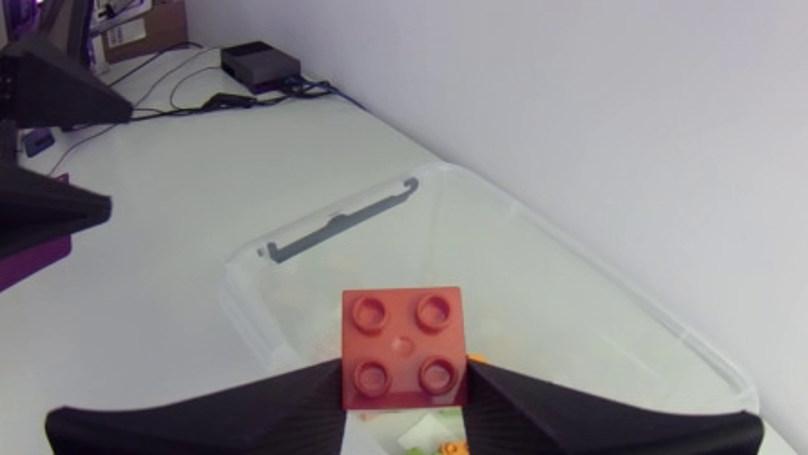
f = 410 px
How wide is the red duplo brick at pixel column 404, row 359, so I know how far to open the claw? around 30mm
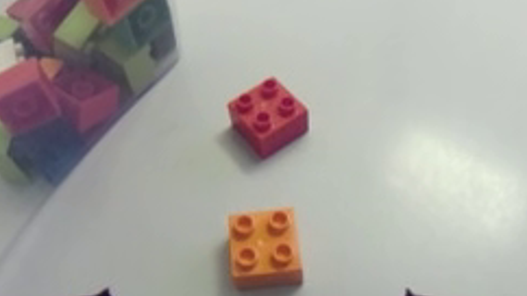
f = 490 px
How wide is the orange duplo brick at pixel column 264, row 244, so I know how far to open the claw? around 30mm
